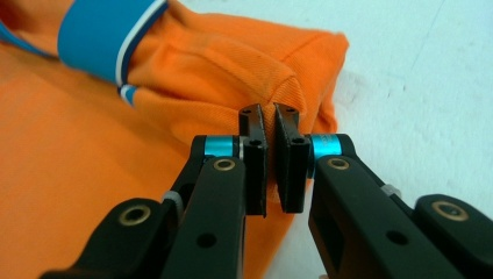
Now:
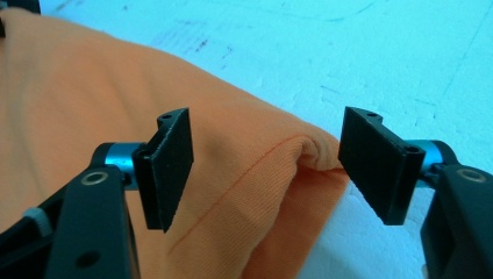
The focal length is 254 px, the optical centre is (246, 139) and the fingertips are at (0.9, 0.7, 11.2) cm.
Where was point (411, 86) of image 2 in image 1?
[382, 61]
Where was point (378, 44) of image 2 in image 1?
[352, 22]
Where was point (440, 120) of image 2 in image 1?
[409, 91]
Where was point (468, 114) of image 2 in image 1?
[432, 86]
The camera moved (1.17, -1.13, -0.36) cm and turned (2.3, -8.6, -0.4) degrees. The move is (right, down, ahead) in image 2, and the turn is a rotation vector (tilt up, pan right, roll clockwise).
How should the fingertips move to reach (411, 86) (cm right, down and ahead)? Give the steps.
Same point in image 1: (382, 61)
Lens distortion: small
Without the rotation = (382, 61) rotated by (-2.3, 8.6, 0.4) degrees = (434, 66)
Parallax in x = 434 - 411 = 23 px
Pixels from centre = 434 - 246 = 188 px
Depth = (focal length × move right - pixels from centre × move ahead) / parallax = (254 × 1.17 - 188 × (-0.36)) / 23 = (297.18 - (-67.68)) / 23 = 364.86 / 23 = 15.9 cm
Right of the camera = (x - centre x) × depth / focal length = (411 - 246) × 15.9 / 254 = 10.3 cm
Down from the camera = (y - centre y) × depth / focal length = (86 - 139) × 15.9 / 254 = -3.3 cm
From the fingertips = (right, down, depth) - fingertips = (10.3, -3.3, 15.9) - (0.9, 0.7, 11.2) = (9.4, -4.0, 4.7) cm
Between the fingers? no
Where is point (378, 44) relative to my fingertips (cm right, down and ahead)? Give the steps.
Same point in image 1: (352, 22)
Lens distortion: small
Without the rotation = (352, 22) rotated by (-2.3, 8.6, 0.4) degrees = (398, 26)
Parallax in x = 398 - 378 = 20 px
Pixels from centre = 398 - 246 = 152 px
Depth = (focal length × move right - pixels from centre × move ahead) / parallax = (254 × 1.17 - 152 × (-0.36)) / 20 = (297.18 - (-54.72)) / 20 = 351.9 / 20 = 17.6 cm
Right of the camera ≈ 9.3 cm
Down from the camera ≈ -6.6 cm
From the fingertips = (right, down, depth) - fingertips = (9.3, -6.6, 17.6) - (0.9, 0.7, 11.2) = (8.4, -7.3, 6.4) cm
Between the fingers? no
